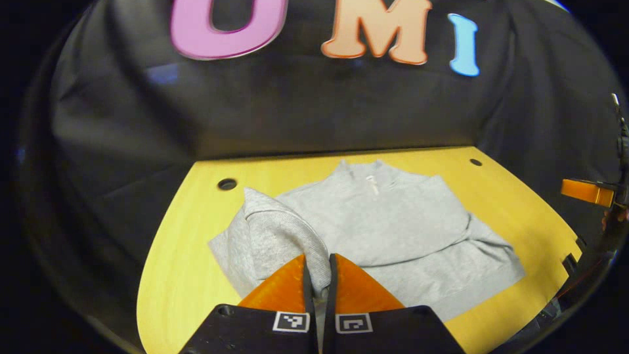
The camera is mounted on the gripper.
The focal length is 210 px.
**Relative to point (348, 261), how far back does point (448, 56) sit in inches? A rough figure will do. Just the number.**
13

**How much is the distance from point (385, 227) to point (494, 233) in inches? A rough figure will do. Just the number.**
10

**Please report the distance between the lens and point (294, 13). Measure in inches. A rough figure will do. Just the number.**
13

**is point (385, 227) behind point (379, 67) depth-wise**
nope

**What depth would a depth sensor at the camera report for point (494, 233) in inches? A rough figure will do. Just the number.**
12

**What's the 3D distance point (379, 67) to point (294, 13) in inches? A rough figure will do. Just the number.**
11

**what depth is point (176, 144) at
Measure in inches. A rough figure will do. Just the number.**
20

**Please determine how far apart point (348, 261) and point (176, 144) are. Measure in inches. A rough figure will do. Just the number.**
23

